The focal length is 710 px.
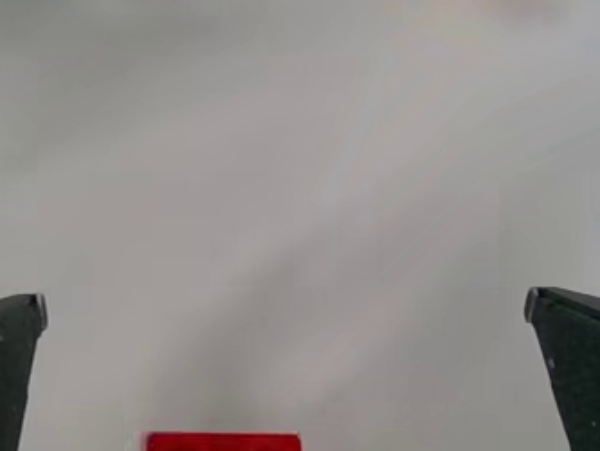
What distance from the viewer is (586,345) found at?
3.65 inches

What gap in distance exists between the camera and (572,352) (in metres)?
0.10

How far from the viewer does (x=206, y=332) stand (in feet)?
0.65

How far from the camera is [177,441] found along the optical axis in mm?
136

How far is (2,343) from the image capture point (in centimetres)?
8.8

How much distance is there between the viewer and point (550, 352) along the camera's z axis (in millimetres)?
103
